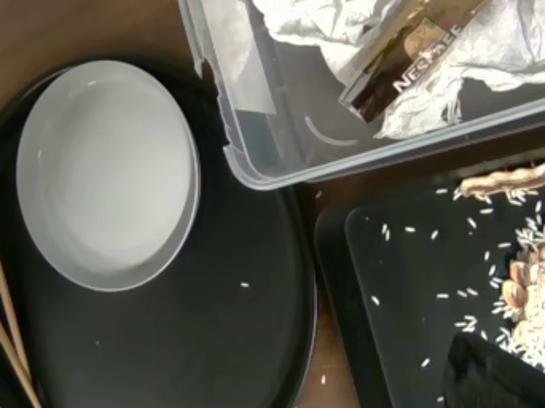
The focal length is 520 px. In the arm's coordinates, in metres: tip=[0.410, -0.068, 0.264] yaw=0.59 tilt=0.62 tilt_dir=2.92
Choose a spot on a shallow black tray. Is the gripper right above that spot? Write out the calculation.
Shallow black tray: pixel (397, 271)
Where the gripper would land: (399, 227)
Offset right in the image: about -0.001 m
Offset up in the image: about -0.028 m
Image right, in the arm's axes = (cos(yaw), sin(yaw)) = (cos(0.59), sin(0.59)) = (0.831, 0.556)
Image up, in the arm's axes = (-sin(yaw), cos(yaw)) = (-0.556, 0.831)
Move = offset right * image right + offset up * image up = -0.001 * (0.831, 0.556) + (-0.028) * (-0.556, 0.831) = (0.015, -0.024) m
New position = tip + move = (0.410, -0.068) + (0.015, -0.024) = (0.425, -0.092) m
Distance to move = sqrt(0.015^2 + (-0.024)^2) = 0.028 m
Lined up (within 0.02 m)? 0.028 >= 0.02, so no
